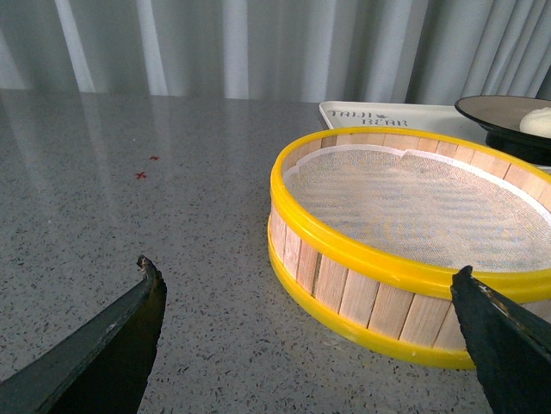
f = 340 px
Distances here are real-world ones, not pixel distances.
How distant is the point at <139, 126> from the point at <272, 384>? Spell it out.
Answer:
Four hundred fifty-three millimetres
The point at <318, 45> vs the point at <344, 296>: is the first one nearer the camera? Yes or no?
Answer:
No
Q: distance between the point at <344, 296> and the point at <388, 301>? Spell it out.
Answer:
Twenty-five millimetres
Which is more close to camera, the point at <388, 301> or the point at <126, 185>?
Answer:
The point at <388, 301>
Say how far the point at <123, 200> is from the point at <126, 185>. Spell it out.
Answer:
Thirty-four millimetres
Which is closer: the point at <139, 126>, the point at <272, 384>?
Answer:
The point at <272, 384>
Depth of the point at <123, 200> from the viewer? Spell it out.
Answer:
Three hundred thirty-six millimetres
